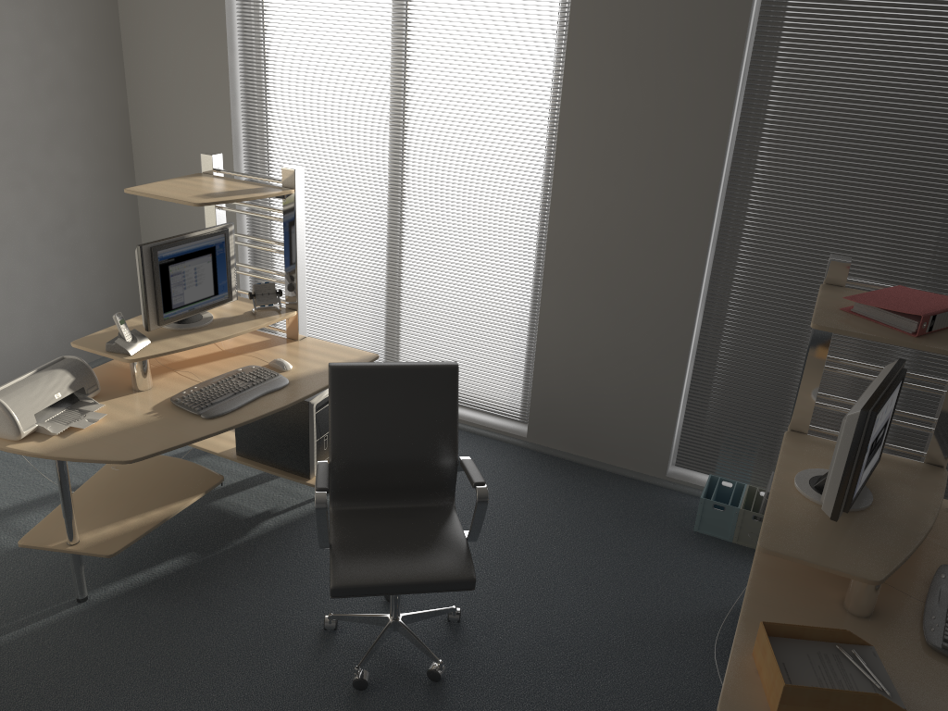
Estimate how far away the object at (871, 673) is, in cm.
208.3
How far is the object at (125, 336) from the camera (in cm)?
339.6
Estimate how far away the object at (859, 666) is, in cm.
209.8
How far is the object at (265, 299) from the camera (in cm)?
387.8
